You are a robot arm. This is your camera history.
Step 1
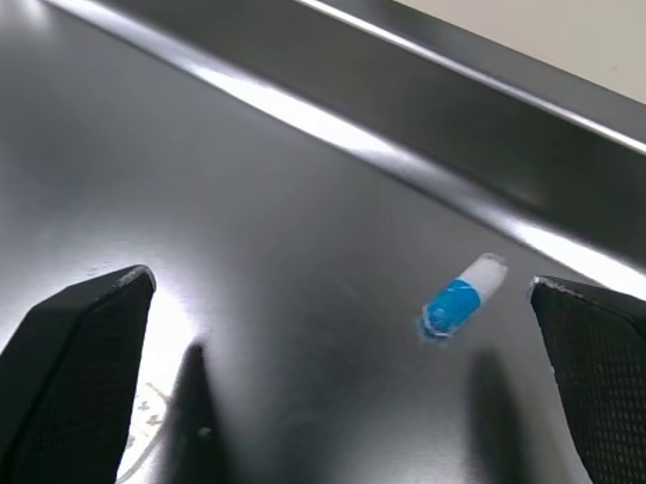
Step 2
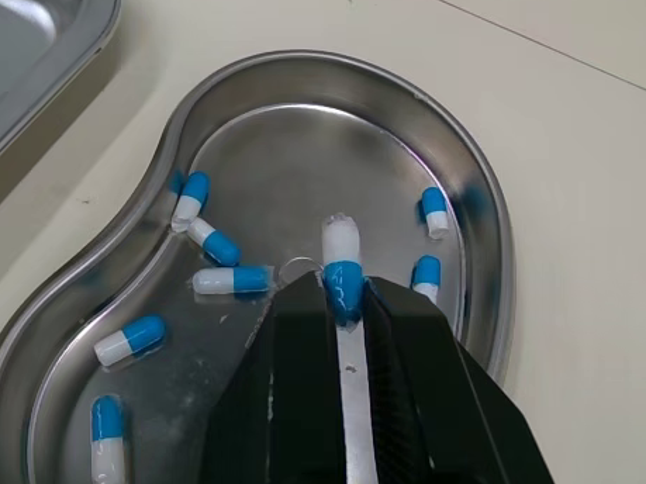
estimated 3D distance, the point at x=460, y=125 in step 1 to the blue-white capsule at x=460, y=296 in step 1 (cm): 4.0
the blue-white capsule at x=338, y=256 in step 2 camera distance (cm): 11.1
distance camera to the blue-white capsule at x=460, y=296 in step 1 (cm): 12.1
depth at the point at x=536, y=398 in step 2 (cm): 17.3
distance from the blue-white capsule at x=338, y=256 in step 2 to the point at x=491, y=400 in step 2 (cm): 4.9
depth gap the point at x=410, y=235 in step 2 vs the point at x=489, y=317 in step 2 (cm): 2.7
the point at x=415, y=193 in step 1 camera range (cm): 13.8
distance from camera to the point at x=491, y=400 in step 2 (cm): 6.8
